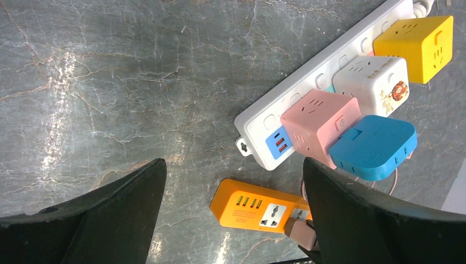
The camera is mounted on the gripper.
Operator: Looking from the camera, where would a wedge on the white power strip stop it from drifting sideways into the yellow cube at pixel (416, 39), right or left?
Robot: right
Operator: Would a coin placed midway between the yellow cube at pixel (416, 39) and the white power strip be on the left of the white power strip in the photo?
Robot: no
